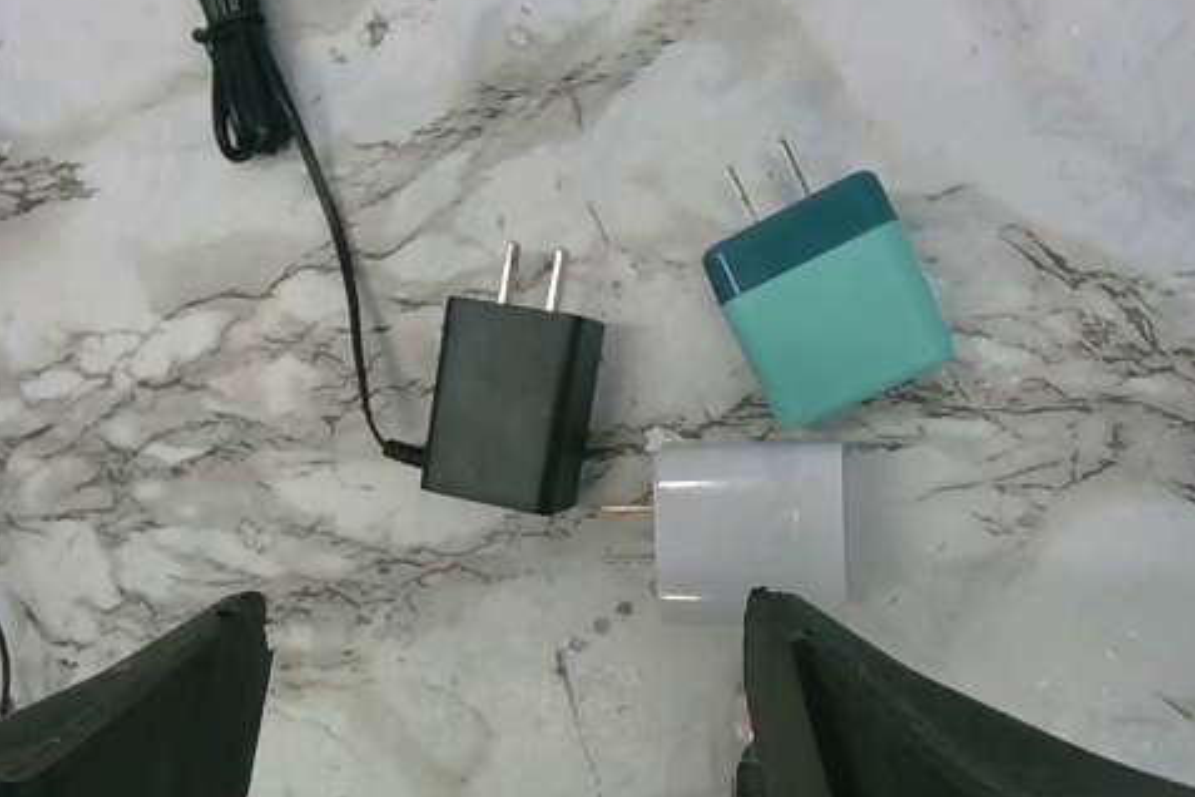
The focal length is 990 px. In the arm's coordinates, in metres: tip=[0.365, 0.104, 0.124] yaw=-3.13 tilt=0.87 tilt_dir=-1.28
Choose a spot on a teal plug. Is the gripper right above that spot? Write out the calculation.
Teal plug: pixel (827, 299)
Where the gripper would land: (660, 547)
Error right in the image ≈ 0.043 m
Error up in the image ≈ 0.057 m
Image right, in the arm's axes = (cos(yaw), sin(yaw)) = (cos(-3.13), sin(-3.13)) = (-1.000, -0.012)
Image up, in the arm's axes = (-sin(yaw), cos(yaw)) = (0.012, -1.000)
Move = error right × image right + error up × image up = 0.043 × (-1.000, -0.012) + 0.057 × (0.012, -1.000) = (-0.042, -0.058) m
New position = tip + move = (0.365, 0.104) + (-0.042, -0.058) = (0.323, 0.046) m
Length of the move = √((-0.042)² + (-0.058)²) = 0.072 m
Lined up (within 0.02 m)? 0.072 ≥ 0.02, so no
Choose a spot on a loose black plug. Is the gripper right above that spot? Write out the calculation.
Loose black plug: pixel (517, 402)
Where the gripper would land: (660, 547)
Error right in the image ≈ -0.029 m
Error up in the image ≈ 0.036 m
Image right, in the arm's axes = (cos(yaw), sin(yaw)) = (cos(-3.13), sin(-3.13)) = (-1.000, -0.012)
Image up, in the arm's axes = (-sin(yaw), cos(yaw)) = (0.012, -1.000)
Move = error right × image right + error up × image up = -0.029 × (-1.000, -0.012) + 0.036 × (0.012, -1.000) = (0.029, -0.036) m
New position = tip + move = (0.365, 0.104) + (0.029, -0.036) = (0.394, 0.068) m
Length of the move = √(0.029² + (-0.036)²) = 0.046 m
Lined up (within 0.02 m)? 0.046 ≥ 0.02, so no
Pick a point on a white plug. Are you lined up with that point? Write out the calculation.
White plug: pixel (752, 525)
Where the gripper would land: (660, 547)
Error right in the image ≈ 0.027 m
Error up in the image ≈ 0.008 m
Image right, in the arm's axes = (cos(yaw), sin(yaw)) = (cos(-3.13), sin(-3.13)) = (-1.000, -0.012)
Image up, in the arm's axes = (-sin(yaw), cos(yaw)) = (0.012, -1.000)
Move = error right × image right + error up × image up = 0.027 × (-1.000, -0.012) + 0.008 × (0.012, -1.000) = (-0.027, -0.008) m
New position = tip + move = (0.365, 0.104) + (-0.027, -0.008) = (0.338, 0.096) m
Length of the move = √((-0.027)² + (-0.008)²) = 0.028 m
Lined up (within 0.02 m)? 0.028 ≥ 0.02, so no
